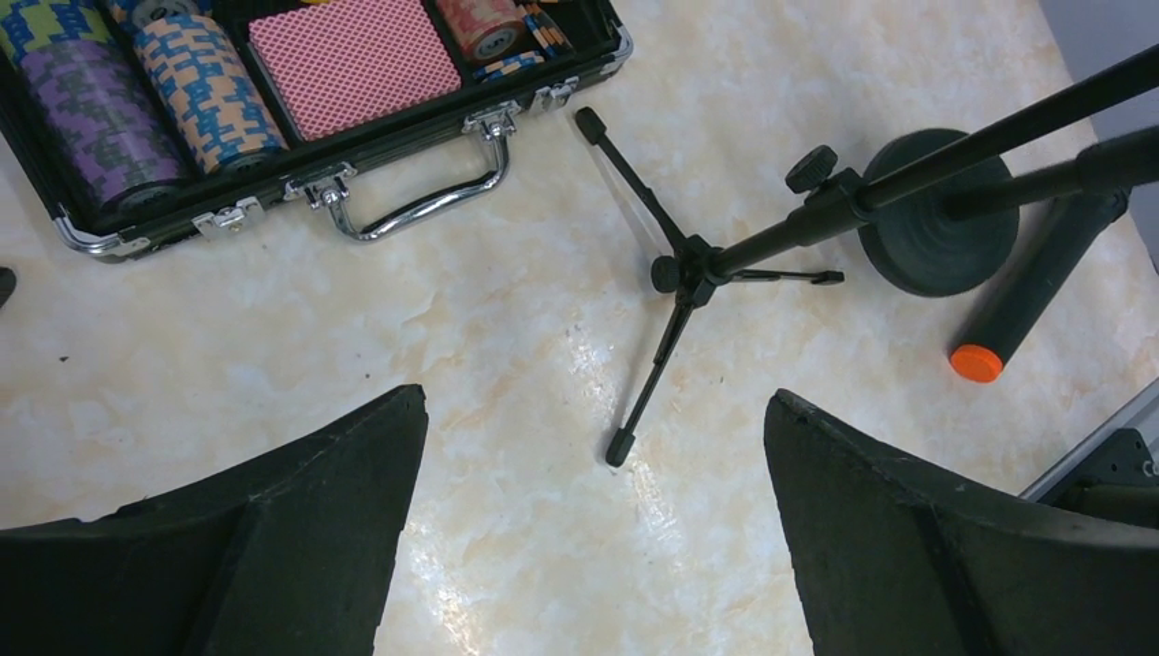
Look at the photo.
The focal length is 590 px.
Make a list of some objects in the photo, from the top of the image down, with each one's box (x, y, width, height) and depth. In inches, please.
black poker chip case: [0, 0, 633, 262]; 9.9 in
purple poker chip: [19, 41, 172, 171]; 9.6 in
black tripod stand: [575, 46, 584, 420]; 14.7 in
black round-base stand: [858, 128, 162, 169]; 14.8 in
black cylinder with orange end: [950, 191, 178, 192]; 18.8 in

